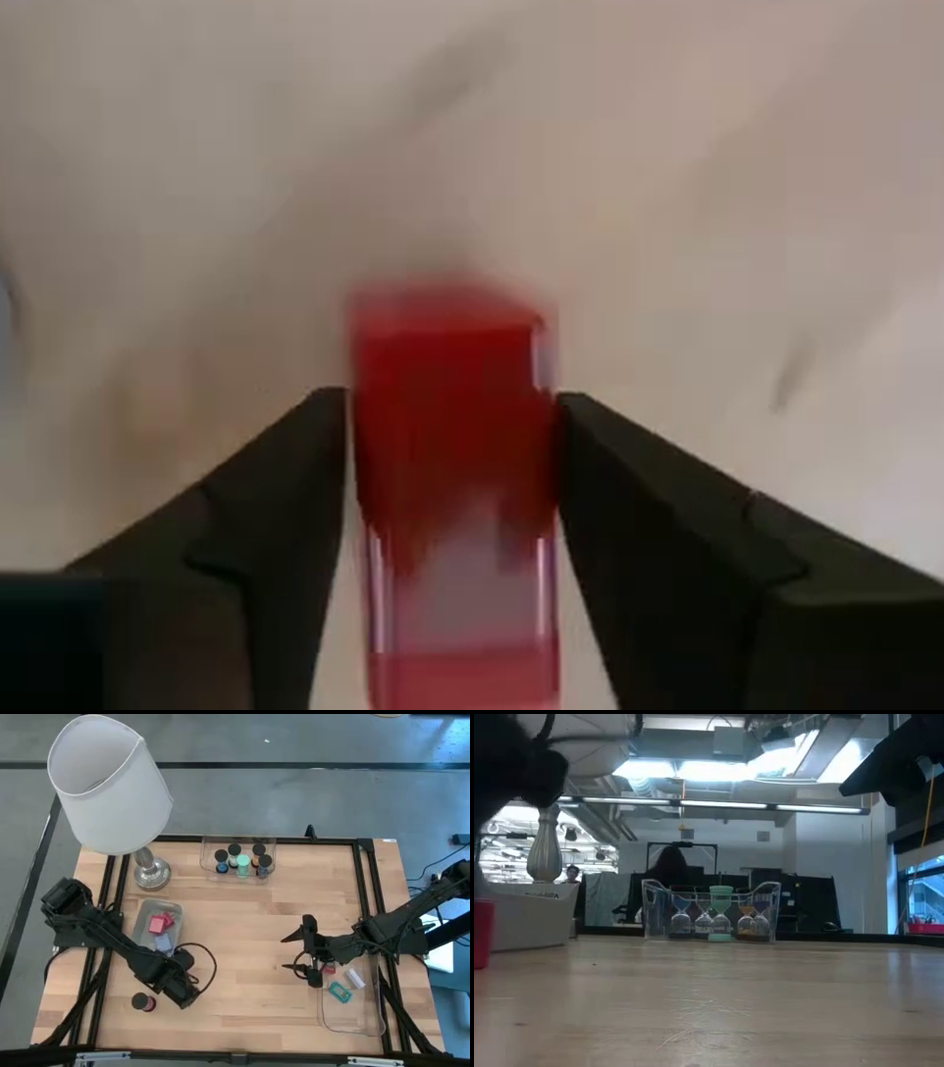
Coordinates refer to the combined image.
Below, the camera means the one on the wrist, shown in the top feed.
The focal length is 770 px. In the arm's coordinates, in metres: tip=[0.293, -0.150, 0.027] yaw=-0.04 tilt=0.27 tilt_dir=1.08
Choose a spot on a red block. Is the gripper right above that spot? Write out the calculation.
Red block: at (449, 458)
Spot straight below the gripper: (447, 423)
Gap right in the picture ≈ -0.002 m
Gap up in the picture ≈ -0.002 m
Picture right, in the arm's axes = (cos(yaw), sin(yaw)) = (cos(-0.04), sin(-0.04)) = (0.999, -0.040)
Picture up, in the arm's axes = (-sin(yaw), cos(yaw)) = (0.040, 0.999)
Move = gap right × picture right + gap up × picture up = -0.002 × (0.999, -0.040) + (-0.002) × (0.040, 0.999) = (-0.002, -0.002) m
New position = tip + move = (0.293, -0.150) + (-0.002, -0.002) = (0.291, -0.152) m
Length of the move = √((-0.002)² + (-0.002)²) = 0.003 m
Lined up (within 0.02 m)? 0.003 < 0.02, so yes
